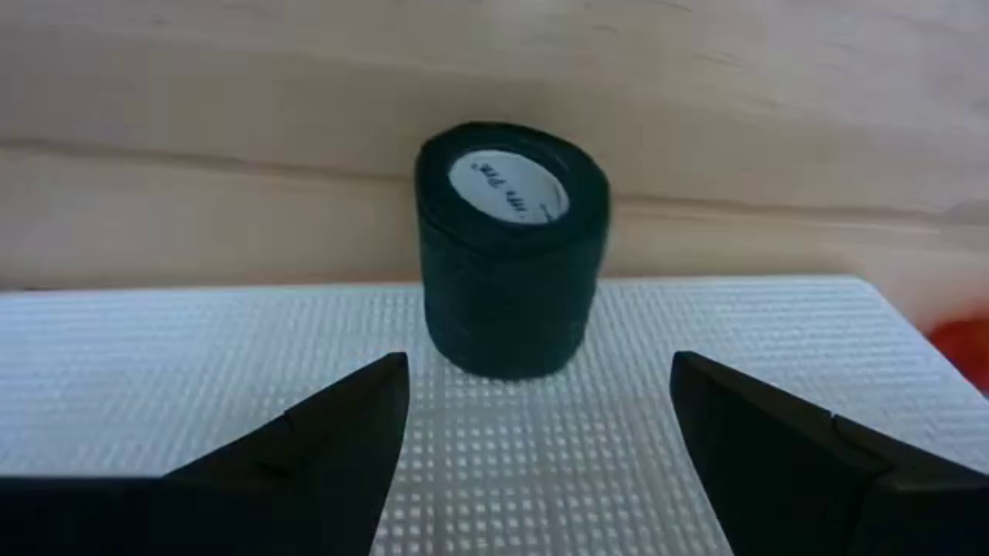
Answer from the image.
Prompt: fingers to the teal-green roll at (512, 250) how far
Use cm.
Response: That's about 2.8cm.

